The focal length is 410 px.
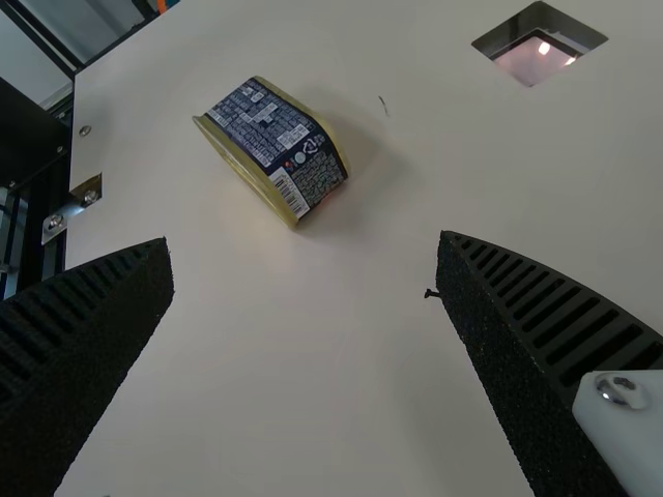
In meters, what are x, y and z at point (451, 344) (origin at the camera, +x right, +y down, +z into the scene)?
(0.054, 0.044, 0.186)

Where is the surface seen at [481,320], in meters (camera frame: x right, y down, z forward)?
(0.035, 0.017, 0.095)

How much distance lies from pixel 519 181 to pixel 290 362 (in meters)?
0.153

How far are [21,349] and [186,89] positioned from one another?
1.249 feet

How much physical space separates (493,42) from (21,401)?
1.016 ft

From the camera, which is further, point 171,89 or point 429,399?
point 171,89

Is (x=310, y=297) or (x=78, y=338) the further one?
(x=310, y=297)

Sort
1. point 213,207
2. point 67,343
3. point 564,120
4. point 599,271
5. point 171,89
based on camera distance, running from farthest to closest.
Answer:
point 171,89
point 213,207
point 564,120
point 599,271
point 67,343

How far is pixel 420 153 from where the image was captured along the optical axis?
0.804 feet

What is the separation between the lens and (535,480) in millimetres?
74

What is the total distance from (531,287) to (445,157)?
16.1 centimetres

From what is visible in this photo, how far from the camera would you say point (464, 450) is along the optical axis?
6.47 inches

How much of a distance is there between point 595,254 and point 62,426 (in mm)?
199

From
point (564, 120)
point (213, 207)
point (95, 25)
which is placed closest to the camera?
point (564, 120)

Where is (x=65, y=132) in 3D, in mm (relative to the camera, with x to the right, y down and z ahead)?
(-308, -134, 465)

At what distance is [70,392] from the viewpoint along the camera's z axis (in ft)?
0.246

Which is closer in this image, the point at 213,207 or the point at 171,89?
the point at 213,207

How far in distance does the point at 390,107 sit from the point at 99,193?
27.4 centimetres

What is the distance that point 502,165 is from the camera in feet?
0.719

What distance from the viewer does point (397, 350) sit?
19.5 centimetres

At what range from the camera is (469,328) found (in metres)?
0.102

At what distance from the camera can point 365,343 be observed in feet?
0.666

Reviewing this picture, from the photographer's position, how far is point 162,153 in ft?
1.184
